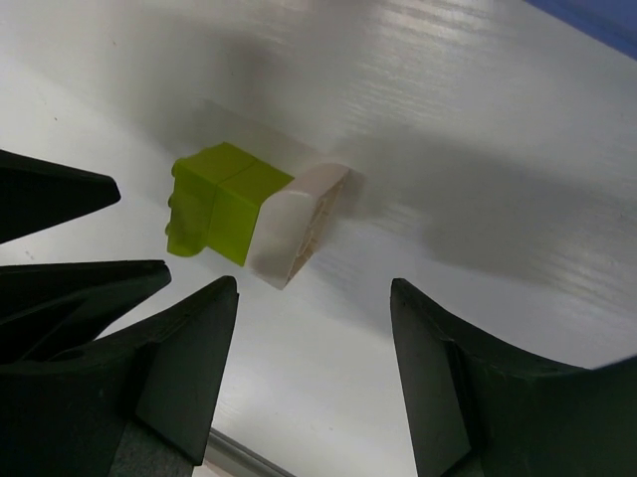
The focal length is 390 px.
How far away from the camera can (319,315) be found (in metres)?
0.20

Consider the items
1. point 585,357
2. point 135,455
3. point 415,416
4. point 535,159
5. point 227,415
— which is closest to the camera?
point 135,455

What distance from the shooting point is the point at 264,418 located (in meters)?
0.27

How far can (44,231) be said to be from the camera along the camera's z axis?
0.879 ft

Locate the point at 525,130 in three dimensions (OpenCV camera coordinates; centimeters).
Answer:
(6.4, -3.4, 12.6)

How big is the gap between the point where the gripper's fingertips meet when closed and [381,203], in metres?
0.04

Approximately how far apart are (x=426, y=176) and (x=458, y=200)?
0.048 feet

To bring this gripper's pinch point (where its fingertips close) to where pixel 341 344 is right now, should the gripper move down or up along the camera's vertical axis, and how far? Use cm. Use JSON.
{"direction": "down", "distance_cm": 3.8}

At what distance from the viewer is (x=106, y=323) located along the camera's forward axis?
14.4 centimetres

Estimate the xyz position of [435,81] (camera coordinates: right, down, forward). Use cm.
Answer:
(3.6, -5.1, 13.0)

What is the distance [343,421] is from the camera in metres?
0.23

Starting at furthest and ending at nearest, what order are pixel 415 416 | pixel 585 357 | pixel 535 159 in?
pixel 585 357
pixel 535 159
pixel 415 416

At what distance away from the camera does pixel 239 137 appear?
0.556 feet

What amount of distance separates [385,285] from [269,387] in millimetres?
120

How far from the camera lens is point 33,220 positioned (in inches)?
6.06

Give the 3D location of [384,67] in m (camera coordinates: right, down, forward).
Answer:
(0.020, -0.058, 0.134)

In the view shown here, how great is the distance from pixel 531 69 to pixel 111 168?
0.664 feet

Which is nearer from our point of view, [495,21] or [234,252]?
[495,21]

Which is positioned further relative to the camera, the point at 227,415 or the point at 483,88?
the point at 227,415

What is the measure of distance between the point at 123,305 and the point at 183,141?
0.265 feet

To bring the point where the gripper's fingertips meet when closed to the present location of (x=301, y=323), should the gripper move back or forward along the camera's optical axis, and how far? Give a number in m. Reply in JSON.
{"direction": "forward", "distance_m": 0.059}

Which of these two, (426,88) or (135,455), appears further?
(426,88)

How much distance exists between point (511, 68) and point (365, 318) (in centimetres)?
12.1

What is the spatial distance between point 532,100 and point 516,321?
0.284 feet

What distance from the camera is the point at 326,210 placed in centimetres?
15.9

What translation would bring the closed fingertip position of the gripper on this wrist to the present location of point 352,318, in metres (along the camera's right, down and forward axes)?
(0.018, 0.022, 0.043)

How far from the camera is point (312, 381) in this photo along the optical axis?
22.7cm
